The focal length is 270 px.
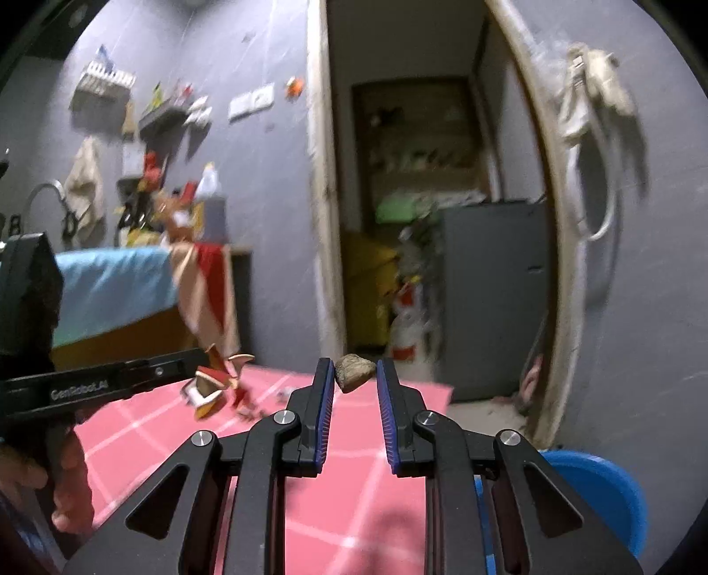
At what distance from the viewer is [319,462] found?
0.065 metres

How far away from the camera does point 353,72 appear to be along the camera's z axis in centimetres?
164.5

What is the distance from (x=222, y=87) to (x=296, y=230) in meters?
0.676

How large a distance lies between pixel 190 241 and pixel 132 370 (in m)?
0.706

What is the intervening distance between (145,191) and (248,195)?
1.220 feet

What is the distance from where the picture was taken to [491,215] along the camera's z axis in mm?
924

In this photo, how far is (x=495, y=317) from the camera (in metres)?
0.981

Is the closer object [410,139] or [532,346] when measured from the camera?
[532,346]

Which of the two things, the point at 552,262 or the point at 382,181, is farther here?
the point at 382,181

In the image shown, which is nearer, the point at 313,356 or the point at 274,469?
the point at 274,469

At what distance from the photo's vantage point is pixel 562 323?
620 mm

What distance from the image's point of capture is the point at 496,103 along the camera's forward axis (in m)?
1.220

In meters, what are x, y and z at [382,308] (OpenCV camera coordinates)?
(0.192, 0.081, 1.665)

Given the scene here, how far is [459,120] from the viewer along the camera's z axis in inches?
63.78

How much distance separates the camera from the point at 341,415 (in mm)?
328

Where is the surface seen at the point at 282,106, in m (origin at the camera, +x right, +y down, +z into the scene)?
(-0.213, -0.584, 0.677)

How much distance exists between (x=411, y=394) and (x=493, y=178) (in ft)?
6.351

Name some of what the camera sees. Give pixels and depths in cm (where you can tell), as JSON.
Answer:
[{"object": "table", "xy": [354, 509], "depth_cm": 16.8}, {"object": "blue basin", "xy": [593, 491]}]
